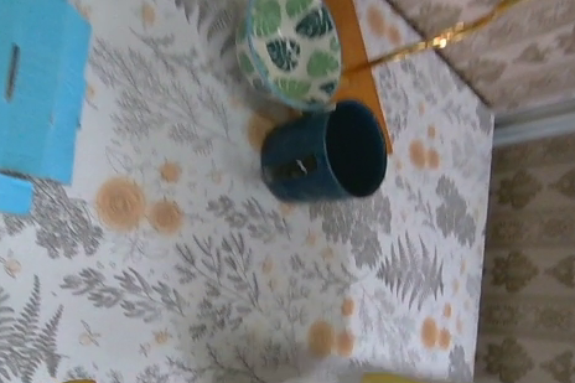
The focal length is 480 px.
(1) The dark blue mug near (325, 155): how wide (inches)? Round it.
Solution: 3 in
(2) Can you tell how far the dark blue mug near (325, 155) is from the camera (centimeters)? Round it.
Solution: 40 cm
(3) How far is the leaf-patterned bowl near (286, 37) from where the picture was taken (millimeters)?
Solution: 484 mm
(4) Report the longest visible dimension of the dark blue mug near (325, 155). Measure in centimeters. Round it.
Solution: 12 cm
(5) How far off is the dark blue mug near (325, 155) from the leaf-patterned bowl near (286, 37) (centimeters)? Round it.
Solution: 16 cm
